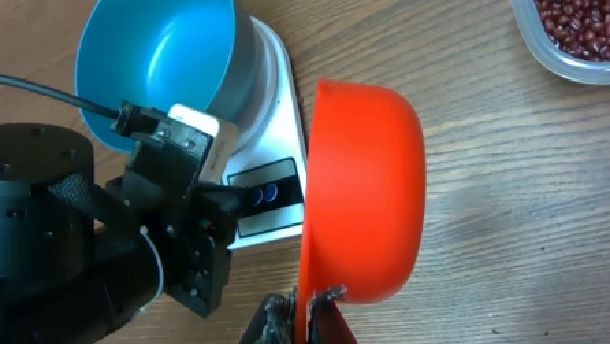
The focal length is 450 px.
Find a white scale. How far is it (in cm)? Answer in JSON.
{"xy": [266, 169], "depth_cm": 37.8}
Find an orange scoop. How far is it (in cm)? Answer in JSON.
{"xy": [357, 207], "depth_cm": 10.0}
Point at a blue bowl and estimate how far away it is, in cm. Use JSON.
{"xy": [166, 55], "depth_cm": 41.9}
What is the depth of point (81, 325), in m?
0.220
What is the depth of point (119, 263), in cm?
24.3
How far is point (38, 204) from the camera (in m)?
0.177
